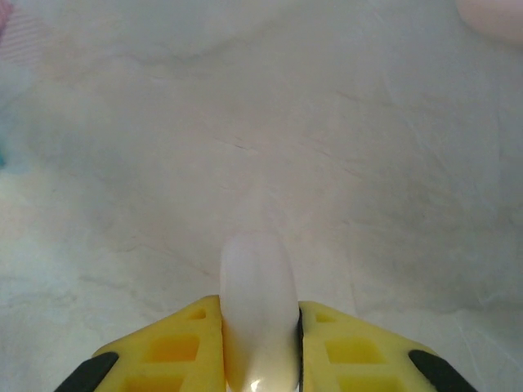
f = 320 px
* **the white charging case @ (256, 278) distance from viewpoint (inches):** 3.1
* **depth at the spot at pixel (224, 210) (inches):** 7.8
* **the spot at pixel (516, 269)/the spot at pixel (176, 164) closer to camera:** spot at pixel (516, 269)
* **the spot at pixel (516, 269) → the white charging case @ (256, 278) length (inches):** 4.1
